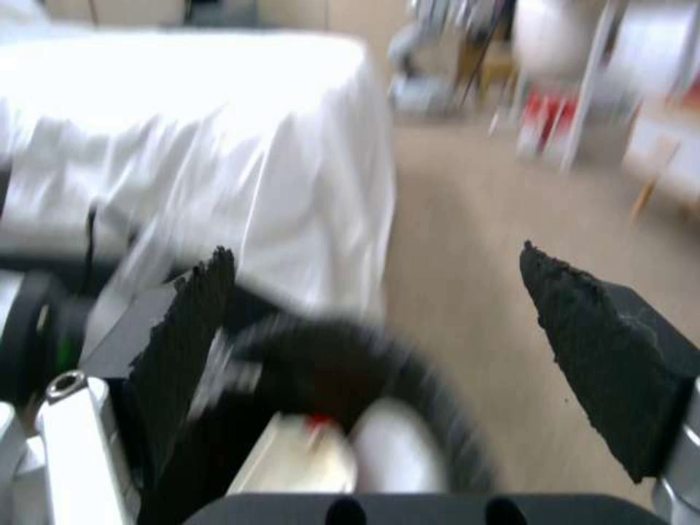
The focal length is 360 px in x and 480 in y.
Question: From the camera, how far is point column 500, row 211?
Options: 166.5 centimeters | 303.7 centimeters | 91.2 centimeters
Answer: 166.5 centimeters

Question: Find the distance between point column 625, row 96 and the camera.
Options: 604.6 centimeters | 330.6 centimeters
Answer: 330.6 centimeters

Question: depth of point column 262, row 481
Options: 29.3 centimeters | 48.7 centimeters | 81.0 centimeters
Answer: 29.3 centimeters

